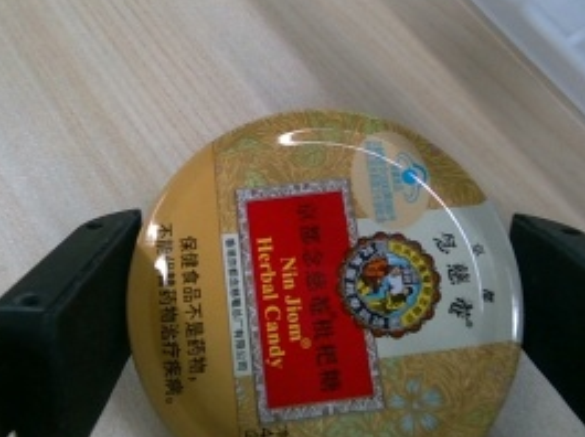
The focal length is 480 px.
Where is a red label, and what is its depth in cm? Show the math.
Location: (312, 345)
Edge pixels: (294, 197), (320, 400)
Span in pixels = √((320 - 294)² + (400 - 197)²) = 205 px
Physical span ≈ 3.5 cm
Depth = focal length · physical span / span in pixels = 480 · 3.5 / 205 = 8.2 cm
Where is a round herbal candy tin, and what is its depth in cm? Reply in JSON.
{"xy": [325, 305], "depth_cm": 8.4}
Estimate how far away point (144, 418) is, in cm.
10.0
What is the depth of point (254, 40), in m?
0.124
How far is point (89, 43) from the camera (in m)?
0.124
